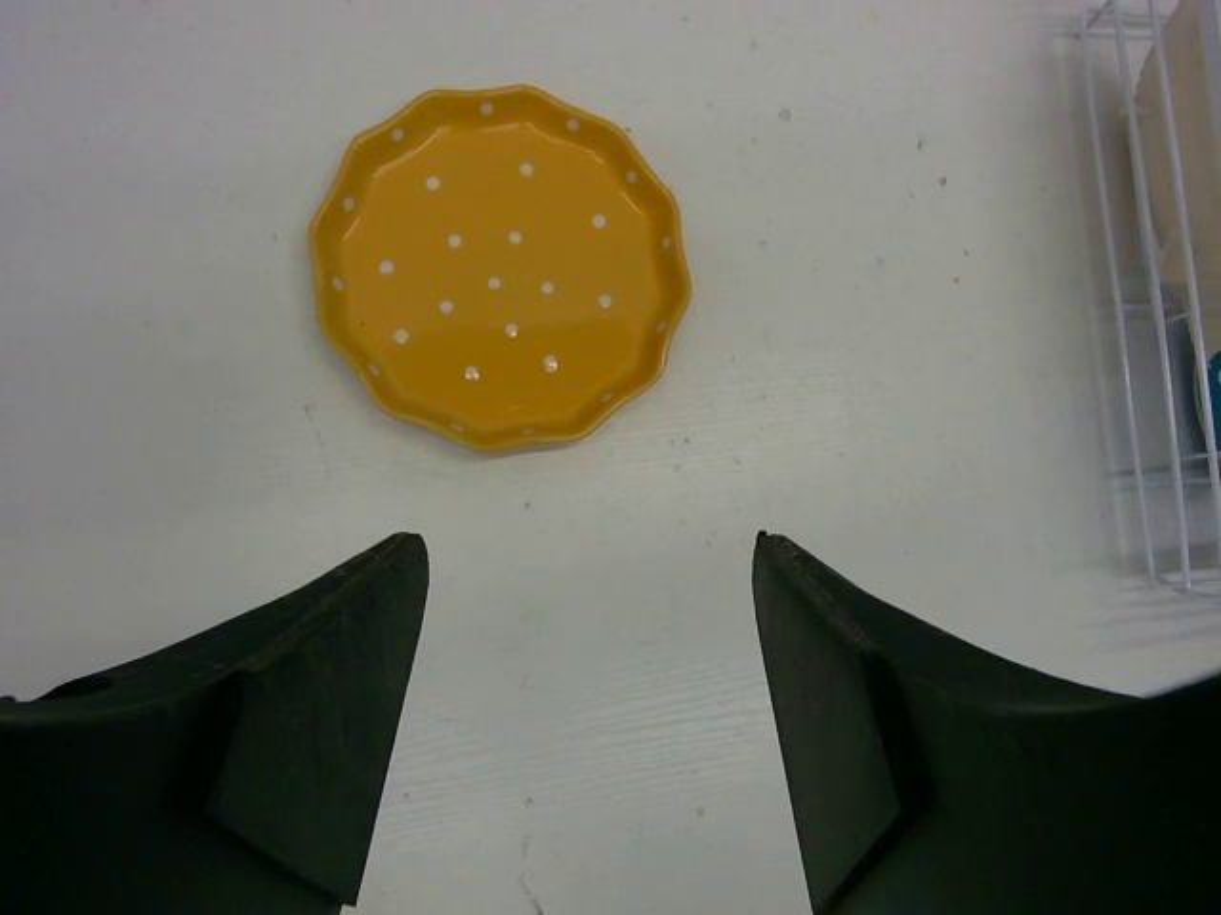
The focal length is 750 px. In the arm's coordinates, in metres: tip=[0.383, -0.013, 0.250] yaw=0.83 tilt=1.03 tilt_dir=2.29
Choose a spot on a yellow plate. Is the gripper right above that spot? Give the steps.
Yellow plate: pixel (502, 281)
Spot straight below the gripper: (524, 561)
Gap right in the image ~ -0.014 m
Gap up in the image ~ 0.147 m
Image right, in the arm's axes = (cos(yaw), sin(yaw)) = (cos(0.83), sin(0.83)) = (0.675, 0.738)
Image up, in the arm's axes = (-sin(yaw), cos(yaw)) = (-0.738, 0.675)
Move = gap right * image right + gap up * image up = -0.014 * (0.675, 0.738) + 0.147 * (-0.738, 0.675) = (-0.118, 0.089) m
Goal = tip + move = (0.383, -0.013) + (-0.118, 0.089) = (0.265, 0.076) m
Length of the move = sqrt((-0.118)**2 + 0.089**2) = 0.148 m
Lined up (within 0.02 m)? 0.148 >= 0.02, so no
